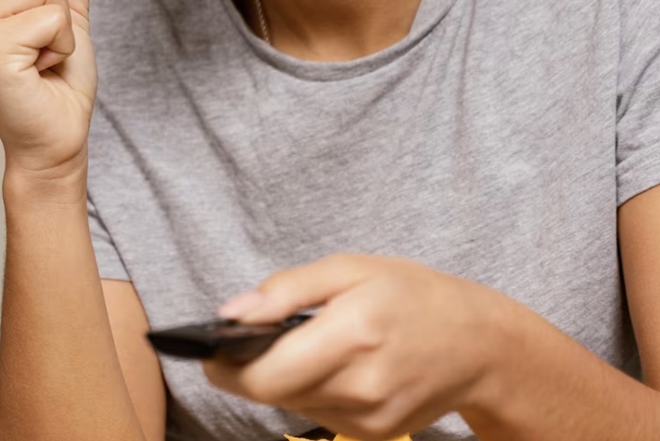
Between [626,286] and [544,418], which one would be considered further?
[626,286]

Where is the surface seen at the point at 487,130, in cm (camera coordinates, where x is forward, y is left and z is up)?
(108, -11, 6)

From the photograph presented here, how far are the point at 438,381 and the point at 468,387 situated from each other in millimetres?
35

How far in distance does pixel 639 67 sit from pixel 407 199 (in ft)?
0.59

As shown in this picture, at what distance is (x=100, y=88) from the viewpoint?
120 centimetres

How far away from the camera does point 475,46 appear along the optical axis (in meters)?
1.11

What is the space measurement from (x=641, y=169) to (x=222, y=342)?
0.49m

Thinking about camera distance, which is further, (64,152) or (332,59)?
(332,59)

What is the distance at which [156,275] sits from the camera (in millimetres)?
1142

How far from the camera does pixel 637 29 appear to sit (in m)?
1.05

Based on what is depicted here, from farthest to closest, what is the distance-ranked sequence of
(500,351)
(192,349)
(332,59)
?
(332,59) > (500,351) > (192,349)

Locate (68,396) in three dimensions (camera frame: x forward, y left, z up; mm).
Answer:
(951, 163, -110)

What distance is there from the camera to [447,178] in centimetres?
109

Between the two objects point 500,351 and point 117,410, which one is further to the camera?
point 117,410

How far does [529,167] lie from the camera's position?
107 cm

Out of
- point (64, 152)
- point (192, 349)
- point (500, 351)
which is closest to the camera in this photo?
point (192, 349)

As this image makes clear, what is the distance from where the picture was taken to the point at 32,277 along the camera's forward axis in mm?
940

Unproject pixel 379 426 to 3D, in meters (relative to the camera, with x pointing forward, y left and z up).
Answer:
(0.65, -0.02, -0.09)

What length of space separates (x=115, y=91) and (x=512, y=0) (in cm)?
31

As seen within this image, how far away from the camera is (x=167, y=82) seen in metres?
1.19

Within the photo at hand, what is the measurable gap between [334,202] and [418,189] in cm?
6

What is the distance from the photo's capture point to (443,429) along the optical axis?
41.8 inches

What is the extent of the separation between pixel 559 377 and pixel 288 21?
512mm
